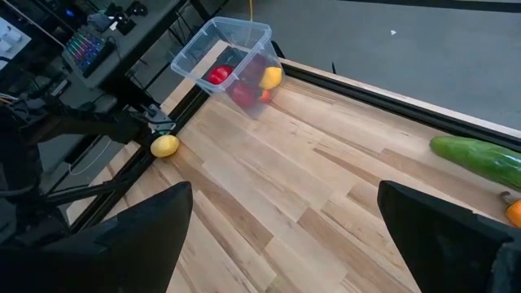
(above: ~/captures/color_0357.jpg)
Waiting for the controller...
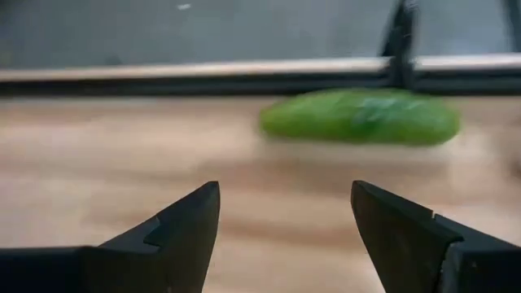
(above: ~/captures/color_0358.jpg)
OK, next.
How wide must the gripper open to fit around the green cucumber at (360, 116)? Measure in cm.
4.4

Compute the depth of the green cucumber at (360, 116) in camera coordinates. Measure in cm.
20.6

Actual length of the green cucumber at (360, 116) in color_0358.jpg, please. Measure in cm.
15.9

